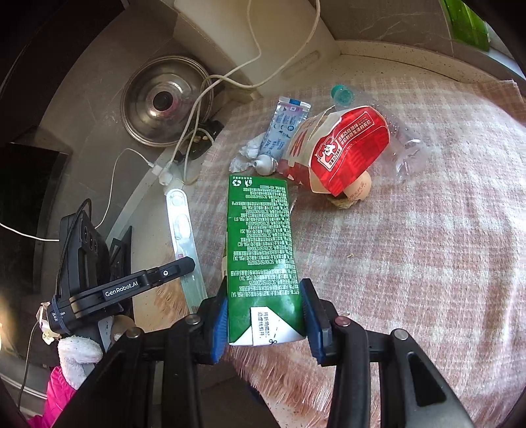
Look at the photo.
### Sorting items by how far they are from the camera, farthest first, does the steel pot lid at column 167, row 102 come after the eggshell at column 358, row 189? Return JSON.
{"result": "no"}

### With image rows numbered from the top starting at zero, is the row number of the steel pot lid at column 167, row 102 larger than that of the eggshell at column 358, row 189? Return JSON.
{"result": "no"}

